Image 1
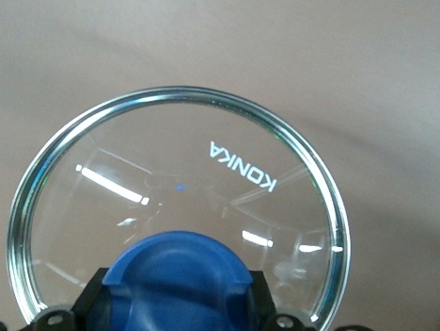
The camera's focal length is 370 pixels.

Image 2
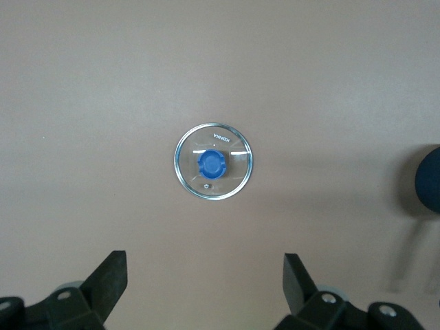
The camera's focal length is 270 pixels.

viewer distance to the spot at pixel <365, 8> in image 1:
0.356 meters
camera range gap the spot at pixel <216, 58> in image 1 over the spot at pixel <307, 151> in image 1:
0.204 meters
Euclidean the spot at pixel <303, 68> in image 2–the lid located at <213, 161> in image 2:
0.276 meters
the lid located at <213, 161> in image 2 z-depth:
0.537 meters
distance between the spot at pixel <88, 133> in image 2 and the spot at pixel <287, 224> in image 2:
0.497 meters
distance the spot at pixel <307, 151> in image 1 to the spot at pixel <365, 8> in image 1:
0.249 meters
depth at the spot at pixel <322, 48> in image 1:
0.370 meters
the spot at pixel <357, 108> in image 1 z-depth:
0.383 meters
